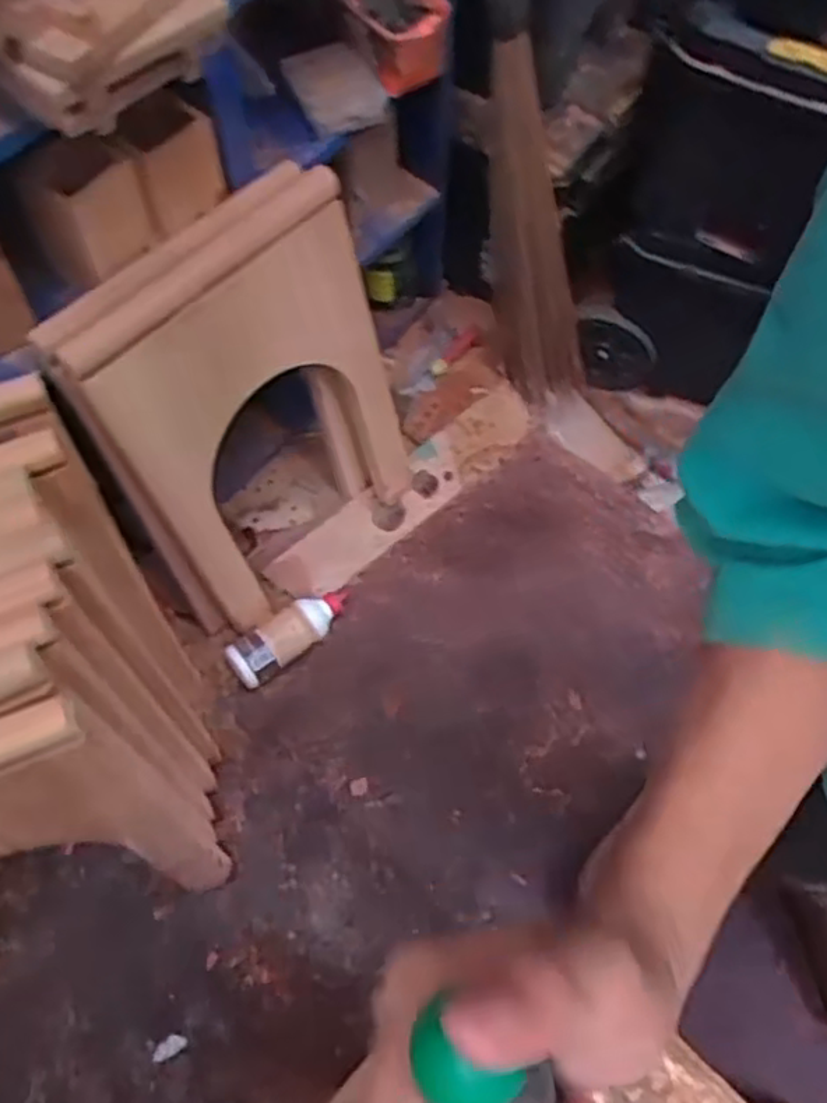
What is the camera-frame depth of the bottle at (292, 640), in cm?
128.1
